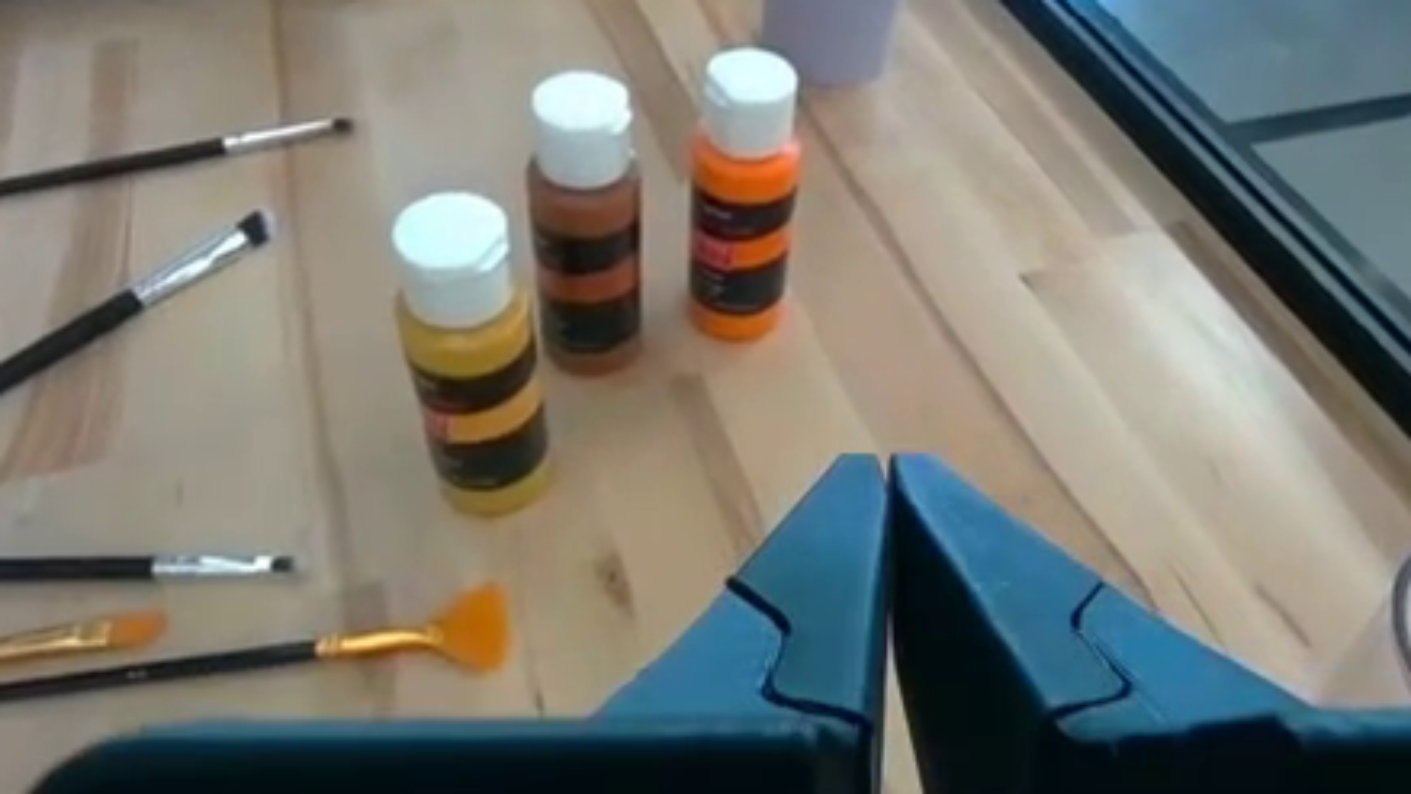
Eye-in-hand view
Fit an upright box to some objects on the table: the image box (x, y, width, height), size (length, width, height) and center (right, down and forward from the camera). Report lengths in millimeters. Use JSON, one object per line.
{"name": "yellow paint bottle", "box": [392, 193, 158, 325], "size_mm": [31, 28, 99], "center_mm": [-60, -4, 287]}

